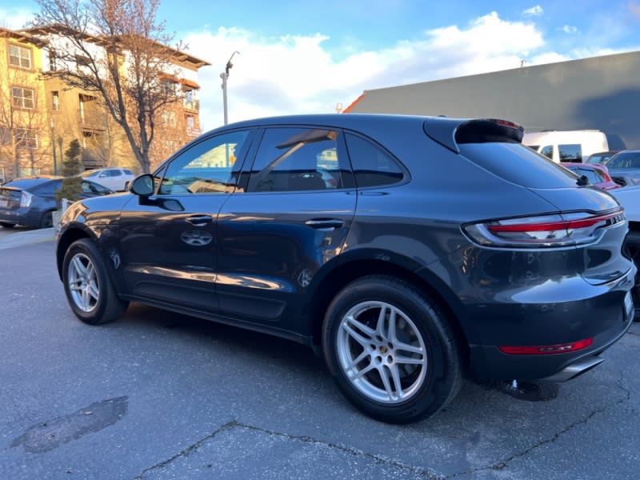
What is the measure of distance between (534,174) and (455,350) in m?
1.02

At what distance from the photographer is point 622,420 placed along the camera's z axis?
2826mm

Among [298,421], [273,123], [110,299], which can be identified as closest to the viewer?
[298,421]

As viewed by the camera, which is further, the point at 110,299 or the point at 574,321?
the point at 110,299

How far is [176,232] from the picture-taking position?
364cm

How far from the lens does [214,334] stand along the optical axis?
427 centimetres

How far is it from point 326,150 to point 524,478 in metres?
2.04

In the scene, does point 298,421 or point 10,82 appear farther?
point 10,82

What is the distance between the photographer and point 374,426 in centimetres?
277

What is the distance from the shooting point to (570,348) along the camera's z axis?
235cm

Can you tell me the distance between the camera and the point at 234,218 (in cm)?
328

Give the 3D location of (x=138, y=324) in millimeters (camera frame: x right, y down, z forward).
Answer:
(-1663, 774, 4566)

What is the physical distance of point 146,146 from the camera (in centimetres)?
1814

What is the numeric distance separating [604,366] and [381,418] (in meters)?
1.91

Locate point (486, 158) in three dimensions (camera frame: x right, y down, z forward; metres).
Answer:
(0.89, -0.44, 2.66)

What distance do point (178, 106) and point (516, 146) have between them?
35.6 m

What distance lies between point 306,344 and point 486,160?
1.53 m

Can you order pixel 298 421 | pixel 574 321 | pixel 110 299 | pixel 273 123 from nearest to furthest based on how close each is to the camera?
1. pixel 574 321
2. pixel 298 421
3. pixel 273 123
4. pixel 110 299

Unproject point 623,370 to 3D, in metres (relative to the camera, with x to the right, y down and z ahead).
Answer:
(2.16, 0.93, 3.54)

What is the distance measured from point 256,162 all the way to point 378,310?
4.37 ft

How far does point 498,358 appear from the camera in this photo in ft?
7.93

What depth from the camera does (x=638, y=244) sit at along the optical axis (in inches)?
174

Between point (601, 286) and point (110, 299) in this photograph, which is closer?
point (601, 286)
